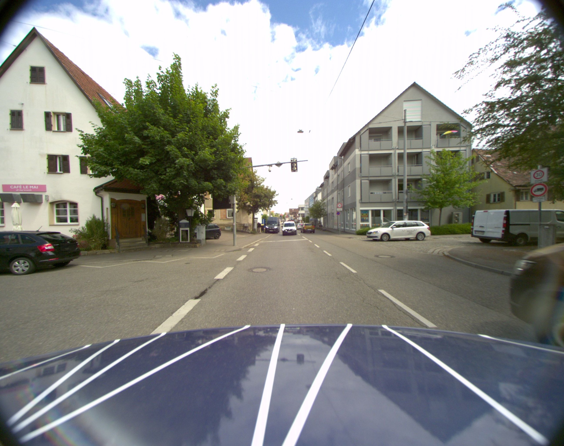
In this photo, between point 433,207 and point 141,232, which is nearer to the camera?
point 141,232

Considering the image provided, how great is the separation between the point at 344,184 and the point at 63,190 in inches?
1073

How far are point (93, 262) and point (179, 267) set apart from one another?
178 inches

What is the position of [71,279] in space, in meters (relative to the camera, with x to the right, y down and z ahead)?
(-6.71, 1.74, 6.29)

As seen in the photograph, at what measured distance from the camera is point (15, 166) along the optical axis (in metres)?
11.5

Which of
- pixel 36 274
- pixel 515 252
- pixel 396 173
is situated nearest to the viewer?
pixel 36 274

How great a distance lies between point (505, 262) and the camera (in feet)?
22.3

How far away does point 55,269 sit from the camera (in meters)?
7.82

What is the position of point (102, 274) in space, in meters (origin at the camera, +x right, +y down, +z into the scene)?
(-6.45, 1.74, 7.07)

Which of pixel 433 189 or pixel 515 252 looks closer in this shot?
pixel 515 252

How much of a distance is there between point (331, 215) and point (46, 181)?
118 ft

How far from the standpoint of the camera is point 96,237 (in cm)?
1056

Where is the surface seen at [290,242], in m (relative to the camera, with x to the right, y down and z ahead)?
(0.64, 1.47, 16.55)

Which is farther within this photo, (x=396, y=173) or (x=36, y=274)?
(x=396, y=173)

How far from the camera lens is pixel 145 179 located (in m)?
8.64

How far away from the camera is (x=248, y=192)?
29.5 metres

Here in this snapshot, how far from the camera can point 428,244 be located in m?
12.7

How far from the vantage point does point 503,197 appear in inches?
726

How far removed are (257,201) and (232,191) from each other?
13.4 metres

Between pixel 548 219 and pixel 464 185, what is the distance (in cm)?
867

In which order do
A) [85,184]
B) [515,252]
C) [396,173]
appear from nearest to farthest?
[515,252]
[85,184]
[396,173]

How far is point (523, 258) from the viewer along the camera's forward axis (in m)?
7.41

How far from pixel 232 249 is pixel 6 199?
12.9 m
